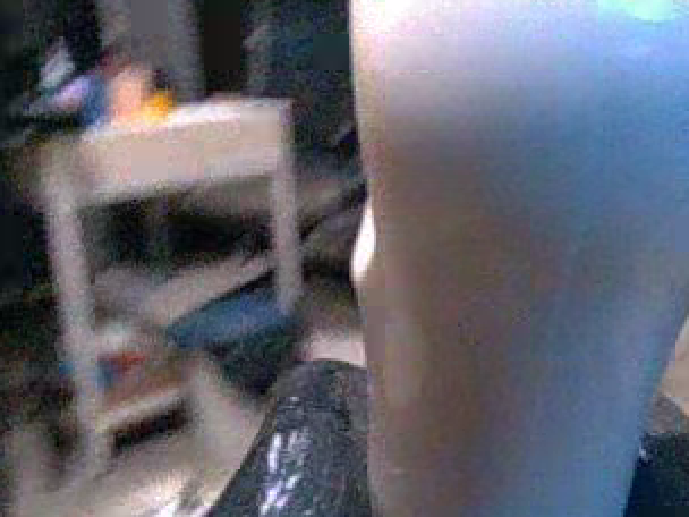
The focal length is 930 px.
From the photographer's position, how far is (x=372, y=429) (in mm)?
66

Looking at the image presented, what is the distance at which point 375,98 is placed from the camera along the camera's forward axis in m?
0.062

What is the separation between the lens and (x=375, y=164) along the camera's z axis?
0.061 metres

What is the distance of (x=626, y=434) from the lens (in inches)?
2.36

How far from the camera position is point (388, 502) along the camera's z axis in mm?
66

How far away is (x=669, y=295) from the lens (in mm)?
57

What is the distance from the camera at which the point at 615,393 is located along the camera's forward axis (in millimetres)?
58

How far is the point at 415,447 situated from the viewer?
0.062m

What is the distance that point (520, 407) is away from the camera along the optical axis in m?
0.057
